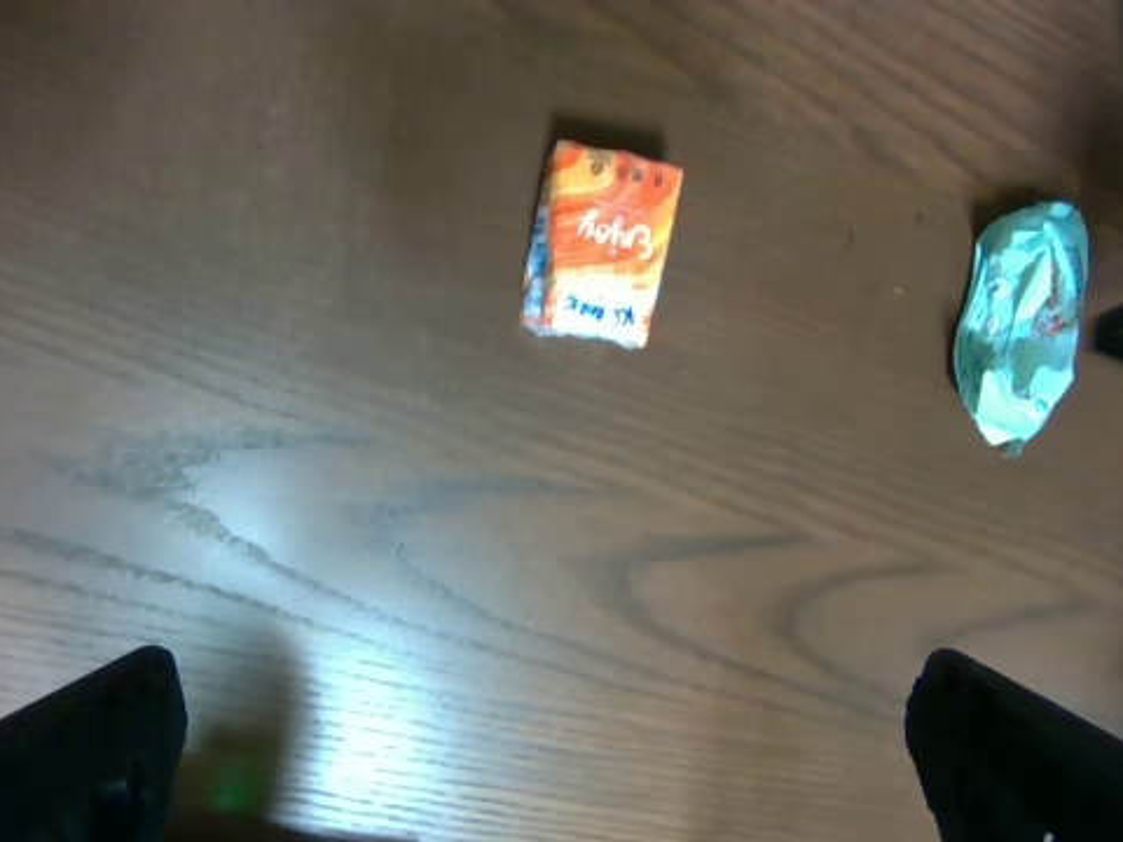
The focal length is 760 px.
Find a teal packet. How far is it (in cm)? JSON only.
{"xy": [1030, 277], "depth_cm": 35.5}
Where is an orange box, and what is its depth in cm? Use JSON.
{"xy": [609, 202], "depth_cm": 29.8}
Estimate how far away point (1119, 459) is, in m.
0.415
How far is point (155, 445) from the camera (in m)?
0.307
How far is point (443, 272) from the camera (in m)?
0.320
